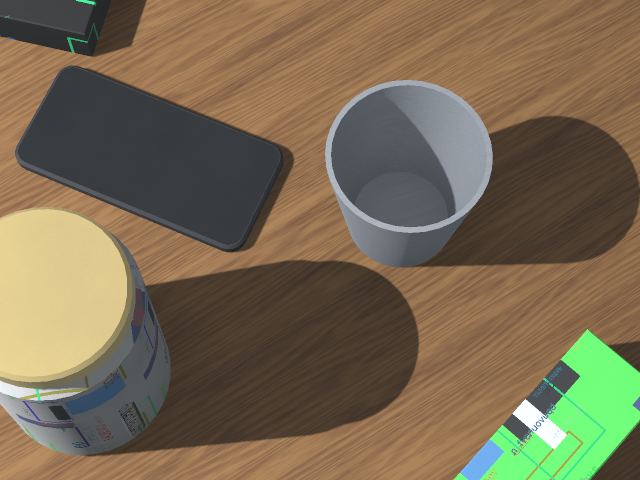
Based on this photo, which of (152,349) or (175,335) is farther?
(175,335)

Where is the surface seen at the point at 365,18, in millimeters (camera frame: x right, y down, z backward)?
(27, -132, -828)

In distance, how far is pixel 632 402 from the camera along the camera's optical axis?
70.6 centimetres

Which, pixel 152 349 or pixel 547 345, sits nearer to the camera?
pixel 152 349

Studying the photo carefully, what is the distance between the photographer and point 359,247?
771 millimetres

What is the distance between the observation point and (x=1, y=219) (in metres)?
0.631

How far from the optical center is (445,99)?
0.718 metres

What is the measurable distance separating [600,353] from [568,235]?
8.8 centimetres

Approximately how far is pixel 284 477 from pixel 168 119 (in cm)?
21.6

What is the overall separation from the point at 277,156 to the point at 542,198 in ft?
0.499

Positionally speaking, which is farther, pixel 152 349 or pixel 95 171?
pixel 95 171

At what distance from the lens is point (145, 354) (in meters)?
0.659

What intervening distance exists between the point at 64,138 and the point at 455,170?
223 mm

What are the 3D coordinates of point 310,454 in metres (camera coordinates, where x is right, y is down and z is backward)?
(-0.005, 0.114, -0.735)

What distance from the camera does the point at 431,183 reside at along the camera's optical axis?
786mm

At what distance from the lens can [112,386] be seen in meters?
0.641

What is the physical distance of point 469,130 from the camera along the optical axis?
0.720 meters
